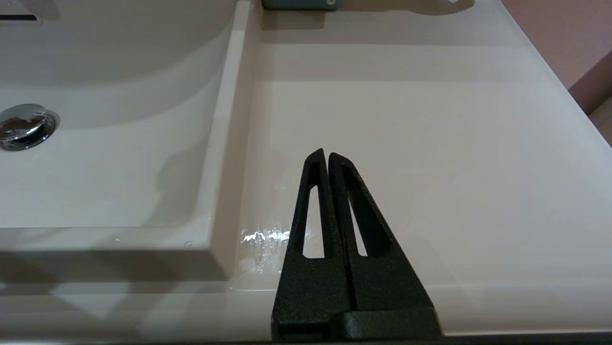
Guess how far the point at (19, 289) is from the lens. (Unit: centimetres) About 22.9 cm
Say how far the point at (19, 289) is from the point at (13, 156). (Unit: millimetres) About 228 mm
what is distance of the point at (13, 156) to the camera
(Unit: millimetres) About 371 mm
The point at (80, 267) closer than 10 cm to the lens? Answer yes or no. No
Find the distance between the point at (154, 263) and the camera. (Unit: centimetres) About 21.0 cm
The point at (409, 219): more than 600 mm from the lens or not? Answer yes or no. No
